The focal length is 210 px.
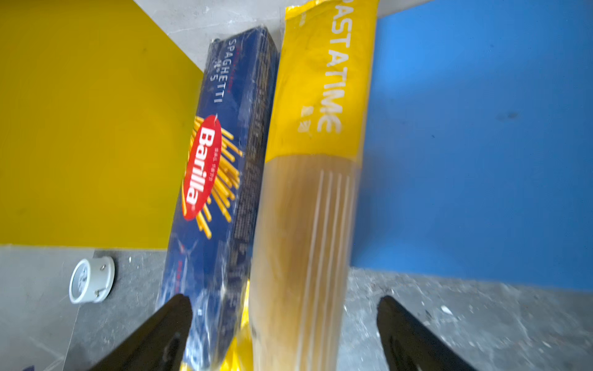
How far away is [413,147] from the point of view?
0.148m

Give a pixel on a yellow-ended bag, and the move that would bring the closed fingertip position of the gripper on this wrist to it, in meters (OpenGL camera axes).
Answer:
(317, 161), offset (0.023, 0.065, -0.044)

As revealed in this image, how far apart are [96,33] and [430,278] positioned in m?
0.382

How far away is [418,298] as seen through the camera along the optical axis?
237 millimetres

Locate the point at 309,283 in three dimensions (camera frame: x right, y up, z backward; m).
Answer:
(0.014, -0.051, -0.116)

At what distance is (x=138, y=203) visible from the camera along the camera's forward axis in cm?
18.0

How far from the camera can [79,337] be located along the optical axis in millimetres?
458

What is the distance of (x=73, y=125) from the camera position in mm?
142

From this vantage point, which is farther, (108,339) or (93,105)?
(108,339)

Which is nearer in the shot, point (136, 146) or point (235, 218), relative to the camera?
point (235, 218)

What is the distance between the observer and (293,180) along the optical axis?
14.0 centimetres

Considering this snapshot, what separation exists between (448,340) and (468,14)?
0.922 ft

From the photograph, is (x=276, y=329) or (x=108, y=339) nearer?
(x=276, y=329)

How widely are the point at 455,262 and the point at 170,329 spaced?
5.95 inches

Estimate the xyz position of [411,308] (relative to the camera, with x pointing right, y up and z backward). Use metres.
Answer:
(0.147, -0.132, -0.237)

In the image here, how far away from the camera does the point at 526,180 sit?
0.391ft

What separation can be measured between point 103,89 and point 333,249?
200 mm

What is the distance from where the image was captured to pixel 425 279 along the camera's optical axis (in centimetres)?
23.9
